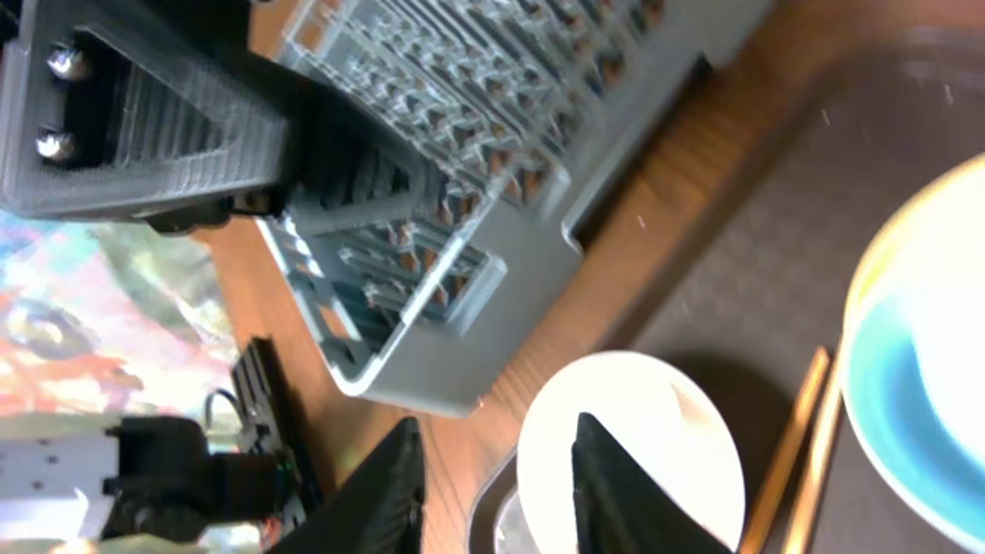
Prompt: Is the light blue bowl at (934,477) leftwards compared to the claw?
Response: no

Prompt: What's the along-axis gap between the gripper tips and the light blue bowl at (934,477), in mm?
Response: Around 72 millimetres to go.

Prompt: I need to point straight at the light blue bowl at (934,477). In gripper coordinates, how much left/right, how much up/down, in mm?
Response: It's 173 millimetres right and 81 millimetres down in the gripper's frame.

